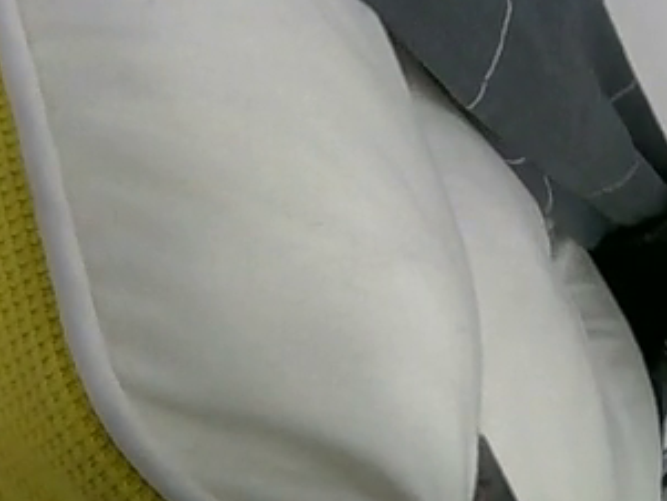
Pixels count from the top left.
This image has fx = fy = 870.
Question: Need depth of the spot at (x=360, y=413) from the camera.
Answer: 10.2 centimeters

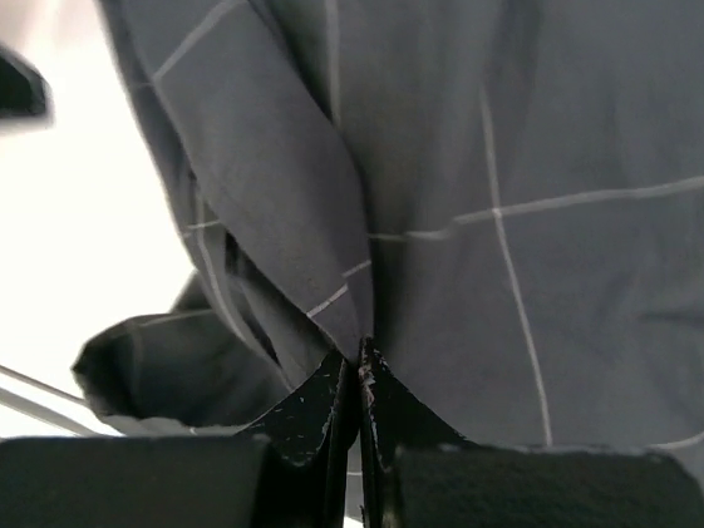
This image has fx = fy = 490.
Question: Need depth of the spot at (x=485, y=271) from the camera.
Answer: 21.3 centimeters

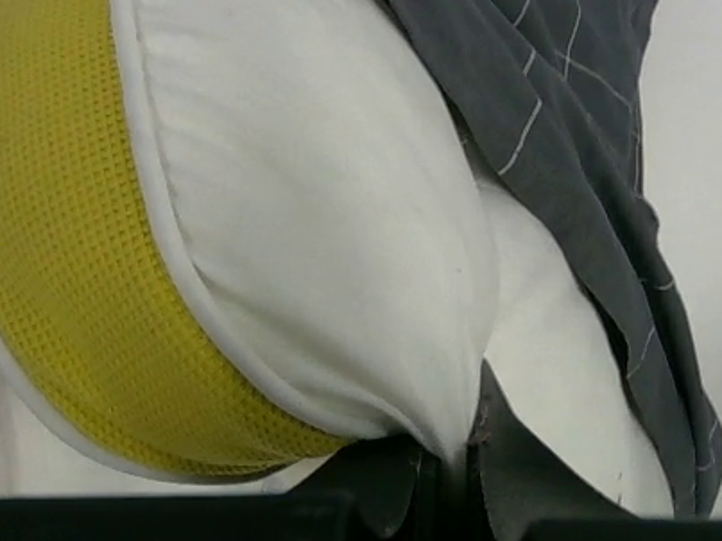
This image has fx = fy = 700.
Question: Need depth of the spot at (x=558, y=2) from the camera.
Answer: 33.5 centimeters

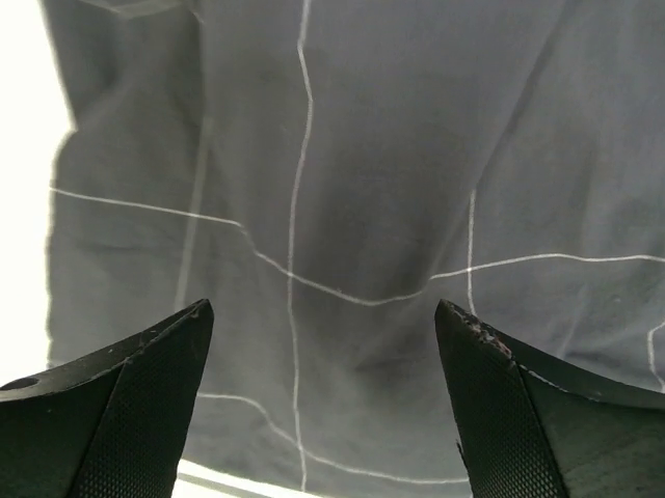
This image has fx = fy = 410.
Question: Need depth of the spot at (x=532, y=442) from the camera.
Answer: 7.9 centimeters

